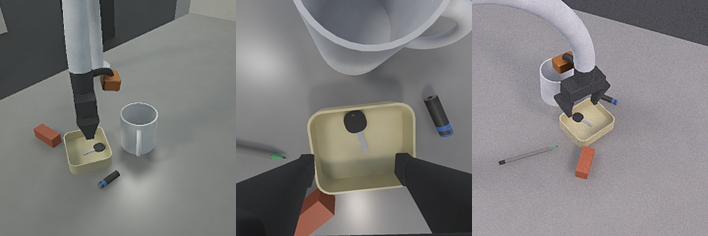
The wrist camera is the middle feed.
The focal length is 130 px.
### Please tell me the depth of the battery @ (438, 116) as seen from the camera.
15.8 cm

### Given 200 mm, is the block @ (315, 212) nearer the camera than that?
Yes

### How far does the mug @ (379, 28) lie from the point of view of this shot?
14.3 cm

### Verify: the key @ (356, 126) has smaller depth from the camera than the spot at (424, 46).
No

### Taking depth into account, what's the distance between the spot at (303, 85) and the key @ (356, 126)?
7.8 cm

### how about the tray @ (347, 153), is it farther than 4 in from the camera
Yes

